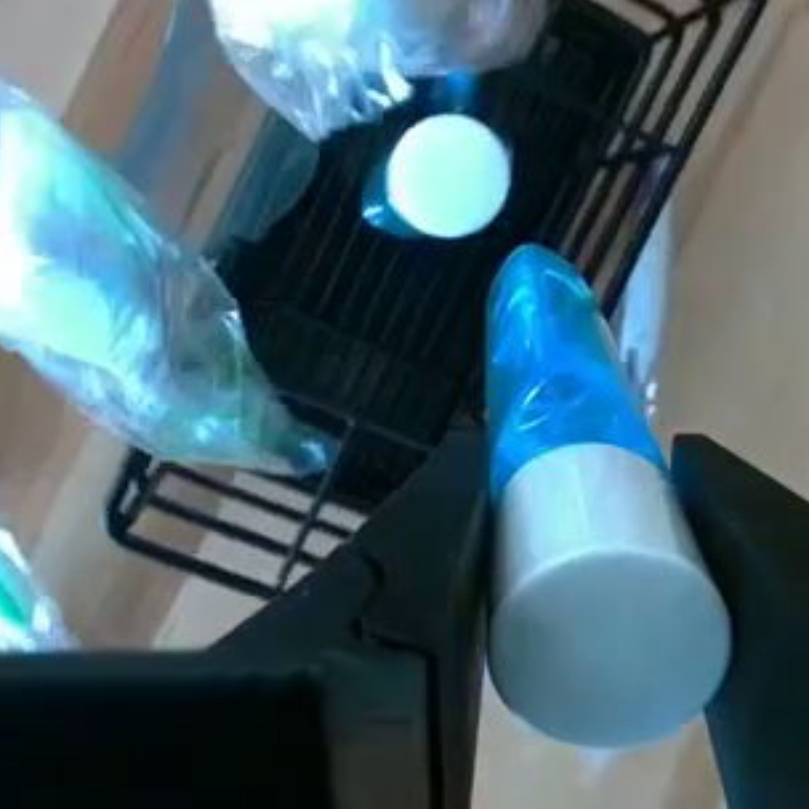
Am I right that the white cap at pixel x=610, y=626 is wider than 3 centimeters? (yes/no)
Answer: no
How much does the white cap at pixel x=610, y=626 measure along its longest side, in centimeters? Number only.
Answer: 2.8
